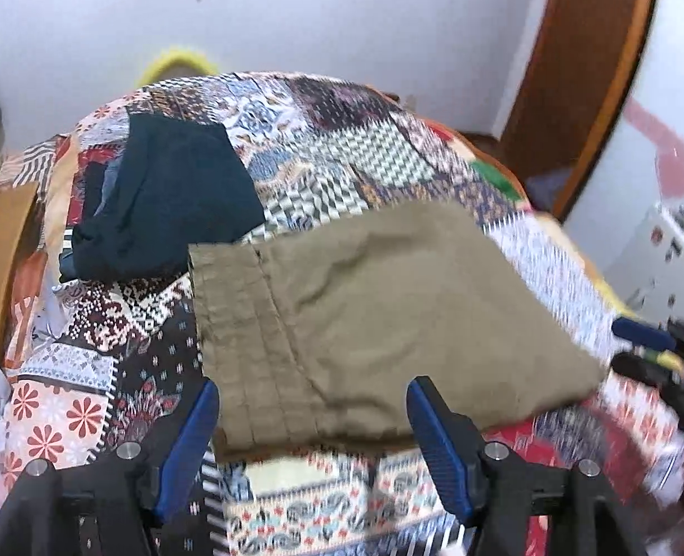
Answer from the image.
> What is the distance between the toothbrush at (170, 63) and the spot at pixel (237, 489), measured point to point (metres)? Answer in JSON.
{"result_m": null}
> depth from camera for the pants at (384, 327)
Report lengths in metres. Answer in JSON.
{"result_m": 0.216}
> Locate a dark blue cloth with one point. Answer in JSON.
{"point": [168, 204]}
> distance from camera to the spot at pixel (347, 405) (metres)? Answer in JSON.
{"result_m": 0.178}
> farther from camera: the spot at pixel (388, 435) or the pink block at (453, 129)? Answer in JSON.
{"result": null}
